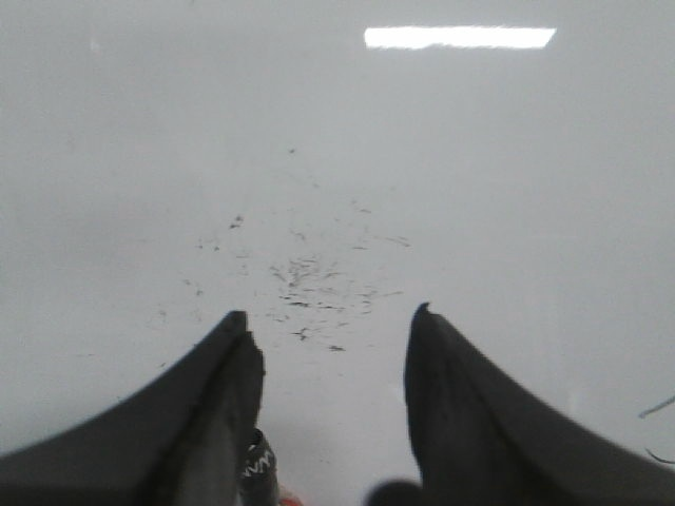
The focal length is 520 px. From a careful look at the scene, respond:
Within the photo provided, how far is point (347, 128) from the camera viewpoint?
0.223 meters

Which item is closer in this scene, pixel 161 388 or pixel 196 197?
pixel 161 388

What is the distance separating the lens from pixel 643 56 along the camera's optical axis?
21.6cm

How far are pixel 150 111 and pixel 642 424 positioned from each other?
0.296m

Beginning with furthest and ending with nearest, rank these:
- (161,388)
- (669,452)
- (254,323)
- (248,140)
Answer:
(669,452), (254,323), (248,140), (161,388)

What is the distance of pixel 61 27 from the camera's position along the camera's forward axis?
0.671 feet

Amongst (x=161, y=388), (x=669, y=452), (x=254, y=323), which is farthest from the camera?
(x=669, y=452)

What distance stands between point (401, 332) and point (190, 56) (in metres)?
0.160

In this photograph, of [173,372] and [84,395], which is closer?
[173,372]

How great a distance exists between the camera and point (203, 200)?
232mm

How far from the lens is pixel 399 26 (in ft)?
0.686

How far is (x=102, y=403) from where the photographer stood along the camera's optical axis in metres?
0.266

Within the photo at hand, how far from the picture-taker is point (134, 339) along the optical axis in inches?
10.01

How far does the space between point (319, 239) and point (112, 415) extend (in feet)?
0.551

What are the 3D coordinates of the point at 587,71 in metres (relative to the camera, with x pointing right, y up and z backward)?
(0.104, 0.066, -0.218)

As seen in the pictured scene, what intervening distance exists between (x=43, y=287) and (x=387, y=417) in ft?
0.597

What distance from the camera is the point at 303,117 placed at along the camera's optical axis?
221mm

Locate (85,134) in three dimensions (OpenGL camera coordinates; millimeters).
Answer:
(-106, 40, -220)

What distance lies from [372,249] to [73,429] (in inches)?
7.10

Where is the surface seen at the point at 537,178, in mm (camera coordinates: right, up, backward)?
(90, 23, -234)

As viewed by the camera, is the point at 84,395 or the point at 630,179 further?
the point at 84,395

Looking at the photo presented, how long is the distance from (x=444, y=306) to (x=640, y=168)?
10.8cm

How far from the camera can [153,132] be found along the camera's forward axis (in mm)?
220
